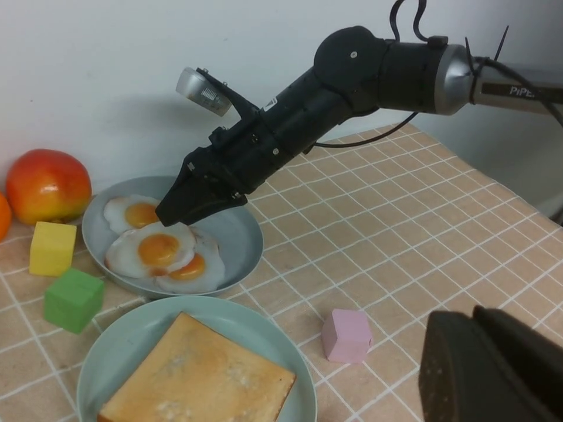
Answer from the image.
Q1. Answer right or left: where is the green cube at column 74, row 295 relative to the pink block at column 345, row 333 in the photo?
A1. left

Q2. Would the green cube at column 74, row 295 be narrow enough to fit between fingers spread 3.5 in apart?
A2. yes

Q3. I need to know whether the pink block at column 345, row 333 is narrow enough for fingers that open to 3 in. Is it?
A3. yes

